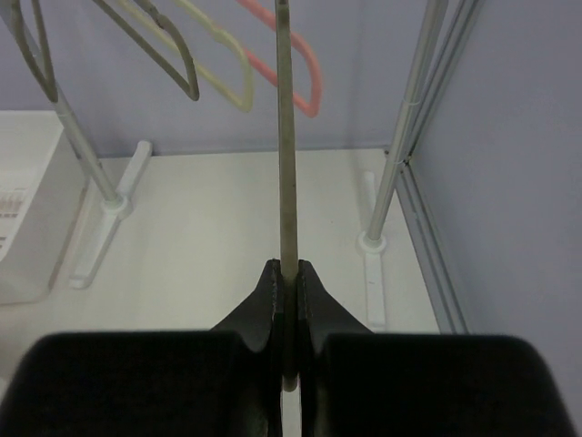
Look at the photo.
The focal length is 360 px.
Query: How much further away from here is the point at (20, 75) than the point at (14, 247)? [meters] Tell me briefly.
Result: 0.159 metres more distance.
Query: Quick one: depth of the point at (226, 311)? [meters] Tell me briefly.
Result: 0.636 metres, roughly.
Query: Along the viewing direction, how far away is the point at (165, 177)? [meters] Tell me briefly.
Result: About 0.806 metres.
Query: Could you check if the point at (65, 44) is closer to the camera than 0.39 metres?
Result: no
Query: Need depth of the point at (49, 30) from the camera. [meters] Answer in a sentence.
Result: The depth is 0.612 metres.
